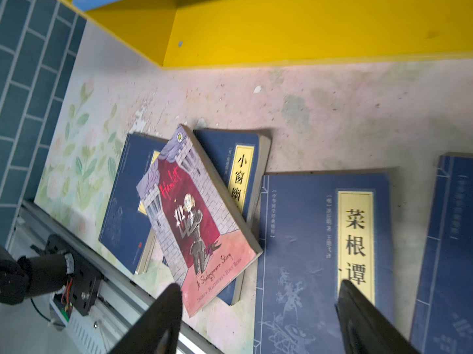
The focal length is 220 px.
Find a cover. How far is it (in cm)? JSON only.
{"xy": [210, 246], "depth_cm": 26.3}
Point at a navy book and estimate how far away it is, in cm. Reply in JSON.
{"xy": [125, 230], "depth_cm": 35.2}
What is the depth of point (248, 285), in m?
0.261
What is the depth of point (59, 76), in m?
0.590
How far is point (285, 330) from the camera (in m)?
0.226
